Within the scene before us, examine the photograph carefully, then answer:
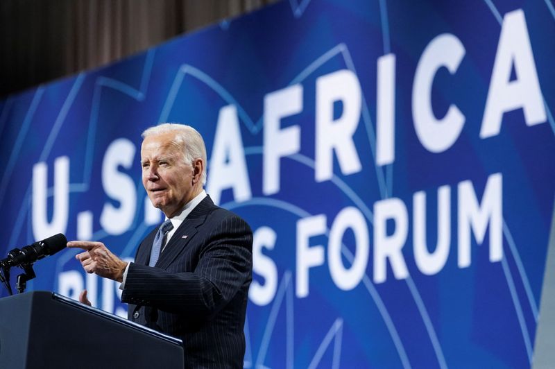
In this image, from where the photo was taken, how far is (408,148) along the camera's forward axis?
26.8 feet

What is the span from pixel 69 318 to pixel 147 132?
5.22 ft

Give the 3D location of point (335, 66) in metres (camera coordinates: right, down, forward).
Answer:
(0.26, -0.53, 8.91)

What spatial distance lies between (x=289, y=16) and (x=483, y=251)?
2457mm

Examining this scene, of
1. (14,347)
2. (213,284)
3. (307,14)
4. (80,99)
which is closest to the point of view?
(14,347)

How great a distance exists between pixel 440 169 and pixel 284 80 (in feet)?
5.45

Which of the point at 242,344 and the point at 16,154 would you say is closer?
the point at 242,344

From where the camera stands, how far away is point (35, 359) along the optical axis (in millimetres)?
4023

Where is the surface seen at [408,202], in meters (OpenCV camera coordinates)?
(0.53, 0.07, 8.05)

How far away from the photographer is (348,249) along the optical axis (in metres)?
8.45

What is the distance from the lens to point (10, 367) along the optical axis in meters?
4.07

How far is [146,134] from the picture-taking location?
18.8 ft

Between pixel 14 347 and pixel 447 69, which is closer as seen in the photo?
pixel 14 347

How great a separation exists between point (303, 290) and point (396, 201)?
0.85 meters

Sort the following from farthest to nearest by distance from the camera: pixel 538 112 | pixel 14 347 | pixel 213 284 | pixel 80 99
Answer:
pixel 80 99 → pixel 538 112 → pixel 213 284 → pixel 14 347

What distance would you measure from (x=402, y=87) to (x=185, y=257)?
3.21m

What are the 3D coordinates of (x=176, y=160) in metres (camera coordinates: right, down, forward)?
(-0.28, -0.07, 5.53)

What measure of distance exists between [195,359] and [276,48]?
4.72 m

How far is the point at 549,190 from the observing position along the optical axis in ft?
23.6

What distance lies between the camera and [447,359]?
758cm

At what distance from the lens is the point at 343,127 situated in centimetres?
876

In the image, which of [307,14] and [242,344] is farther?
[307,14]

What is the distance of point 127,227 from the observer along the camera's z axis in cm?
1045
